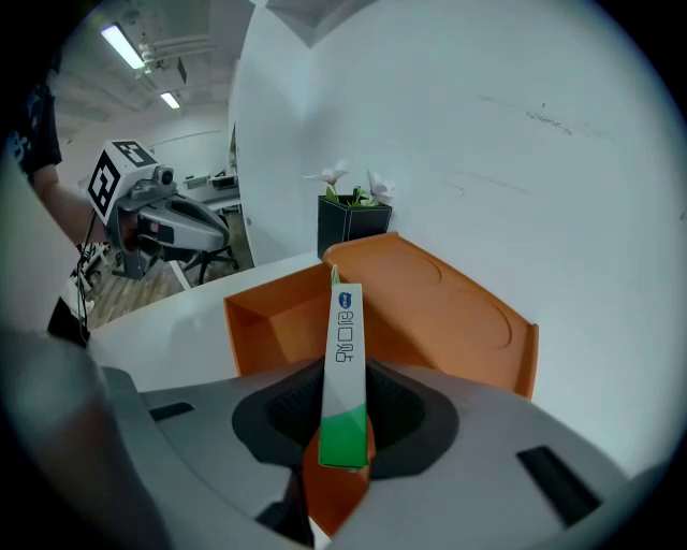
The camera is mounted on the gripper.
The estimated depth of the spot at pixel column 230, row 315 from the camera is 15 centimeters.
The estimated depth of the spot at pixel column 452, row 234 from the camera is 20 centimeters.
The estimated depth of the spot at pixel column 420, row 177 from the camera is 21 centimeters.
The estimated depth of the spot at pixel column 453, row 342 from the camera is 13 centimeters.
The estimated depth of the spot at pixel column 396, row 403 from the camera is 6 centimeters.
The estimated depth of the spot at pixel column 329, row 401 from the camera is 7 centimeters.
